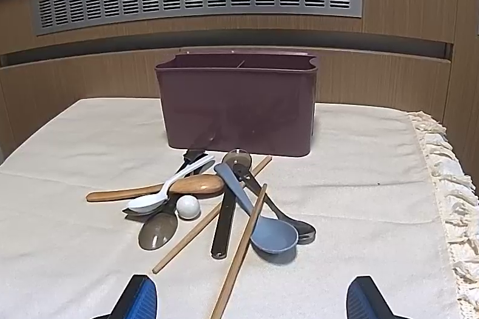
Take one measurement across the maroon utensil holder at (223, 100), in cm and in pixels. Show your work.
Physical size ≈ 18.0 cm
Edges: (161, 99), (314, 104)
Size in pixels = sqrt((314 - 161)^2 + (104 - 99)^2) = 153 px
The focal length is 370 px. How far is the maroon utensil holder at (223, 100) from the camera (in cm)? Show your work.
Depth = focal length * physical size / size in pixels = 370 * 18.0 / 153 = 43.5 cm
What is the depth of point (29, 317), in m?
0.237
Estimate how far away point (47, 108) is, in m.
0.689
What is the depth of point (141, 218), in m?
0.344
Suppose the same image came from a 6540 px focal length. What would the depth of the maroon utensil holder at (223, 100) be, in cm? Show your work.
Depth = focal length * physical size / size in pixels = 6540 * 18.0 / 153 = 769.4 cm
